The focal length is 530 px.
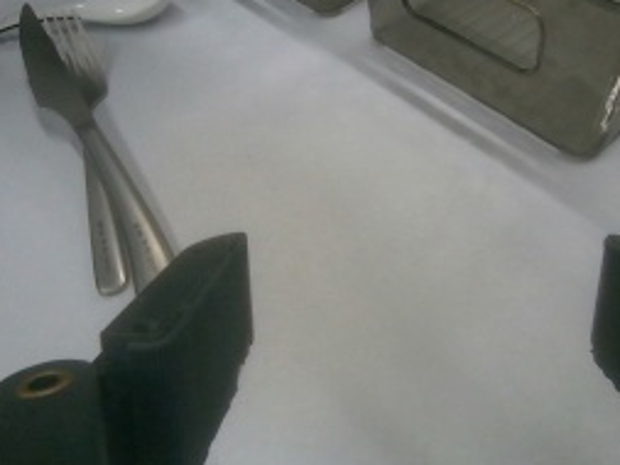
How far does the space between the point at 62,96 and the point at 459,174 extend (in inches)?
8.40

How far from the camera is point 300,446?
0.178 m

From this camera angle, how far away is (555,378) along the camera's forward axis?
0.175 meters

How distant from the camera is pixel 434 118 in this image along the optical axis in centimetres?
26.1

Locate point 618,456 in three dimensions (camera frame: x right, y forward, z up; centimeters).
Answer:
(9.7, 15.7, -7.1)

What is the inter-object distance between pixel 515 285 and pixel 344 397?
7.8 cm

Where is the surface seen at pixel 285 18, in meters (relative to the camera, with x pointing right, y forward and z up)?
(-0.014, 0.334, 0.133)

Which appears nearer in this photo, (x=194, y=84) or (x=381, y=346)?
(x=381, y=346)

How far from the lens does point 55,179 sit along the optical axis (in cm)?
27.7

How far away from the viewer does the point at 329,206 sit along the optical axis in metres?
0.238

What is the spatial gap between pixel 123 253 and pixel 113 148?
7.1 centimetres

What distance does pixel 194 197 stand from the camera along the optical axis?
254mm

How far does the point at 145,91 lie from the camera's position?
309 mm

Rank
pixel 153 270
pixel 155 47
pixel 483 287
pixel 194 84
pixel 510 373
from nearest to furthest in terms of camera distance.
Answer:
pixel 510 373
pixel 483 287
pixel 153 270
pixel 194 84
pixel 155 47

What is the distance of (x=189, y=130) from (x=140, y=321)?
8.82 inches

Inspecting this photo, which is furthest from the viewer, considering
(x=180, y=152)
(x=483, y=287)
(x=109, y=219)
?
(x=180, y=152)

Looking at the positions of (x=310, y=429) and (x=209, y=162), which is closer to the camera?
(x=310, y=429)

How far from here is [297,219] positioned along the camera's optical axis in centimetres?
23.6

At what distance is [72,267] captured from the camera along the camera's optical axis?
24.1cm

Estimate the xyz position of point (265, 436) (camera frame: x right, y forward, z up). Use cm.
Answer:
(-1.4, 18.2, -6.9)

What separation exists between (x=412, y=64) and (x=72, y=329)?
0.687 ft

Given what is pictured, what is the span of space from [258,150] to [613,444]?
195mm

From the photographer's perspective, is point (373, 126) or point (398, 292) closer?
point (398, 292)
